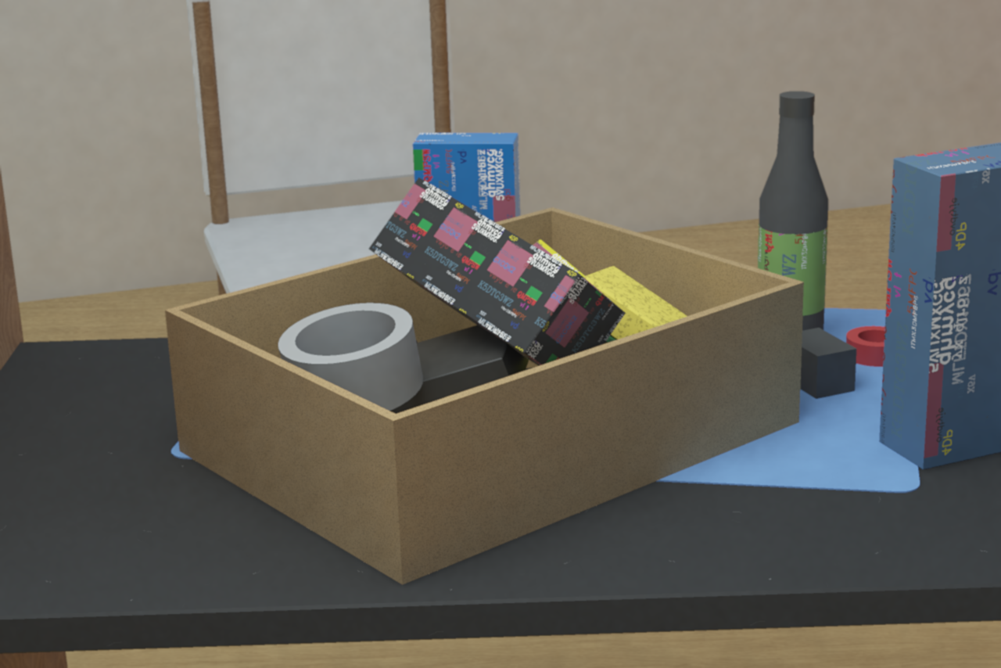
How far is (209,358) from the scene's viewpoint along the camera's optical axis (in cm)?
129.5

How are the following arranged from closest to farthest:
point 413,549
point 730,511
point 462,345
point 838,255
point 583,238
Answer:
point 413,549, point 730,511, point 462,345, point 583,238, point 838,255

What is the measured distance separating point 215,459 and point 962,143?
11.327ft

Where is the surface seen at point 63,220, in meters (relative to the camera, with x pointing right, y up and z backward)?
(-0.981, 0.254, -3.859)

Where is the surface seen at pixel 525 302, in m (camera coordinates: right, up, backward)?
(0.019, 0.023, -1.270)

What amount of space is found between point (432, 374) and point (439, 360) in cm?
2.6

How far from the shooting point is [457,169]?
1.593 metres

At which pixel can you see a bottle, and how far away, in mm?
(796, 208), 1478 mm

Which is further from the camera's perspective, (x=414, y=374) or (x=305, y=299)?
(x=305, y=299)

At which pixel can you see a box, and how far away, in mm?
(495, 277), 1296 mm

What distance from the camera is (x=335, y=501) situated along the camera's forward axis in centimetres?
120.0

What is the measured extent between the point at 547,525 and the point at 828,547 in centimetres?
19.8

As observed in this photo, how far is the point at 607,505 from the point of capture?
126.3 cm

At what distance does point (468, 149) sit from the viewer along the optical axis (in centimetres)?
158.5

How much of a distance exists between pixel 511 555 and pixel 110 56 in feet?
9.256

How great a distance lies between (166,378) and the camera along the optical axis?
153.0cm

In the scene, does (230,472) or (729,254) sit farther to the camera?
(729,254)

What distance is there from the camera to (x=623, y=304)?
1360 mm

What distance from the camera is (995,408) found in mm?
1310
